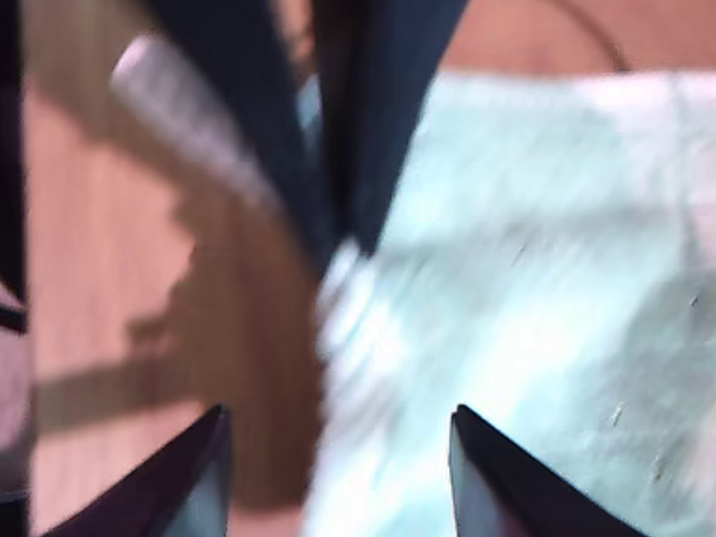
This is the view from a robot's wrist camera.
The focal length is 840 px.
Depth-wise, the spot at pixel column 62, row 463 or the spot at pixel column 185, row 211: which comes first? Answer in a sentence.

The spot at pixel column 62, row 463 is the nearer one.

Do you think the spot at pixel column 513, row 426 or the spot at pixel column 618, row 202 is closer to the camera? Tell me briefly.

Looks like the spot at pixel column 513, row 426.

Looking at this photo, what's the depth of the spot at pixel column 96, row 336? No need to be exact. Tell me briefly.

Depth: 205 mm.

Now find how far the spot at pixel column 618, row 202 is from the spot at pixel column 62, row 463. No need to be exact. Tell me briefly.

It's about 163 mm.

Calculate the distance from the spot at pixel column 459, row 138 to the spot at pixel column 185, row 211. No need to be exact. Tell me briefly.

80 mm

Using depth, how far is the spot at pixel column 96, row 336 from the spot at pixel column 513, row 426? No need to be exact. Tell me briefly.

Best guess: 104 mm.

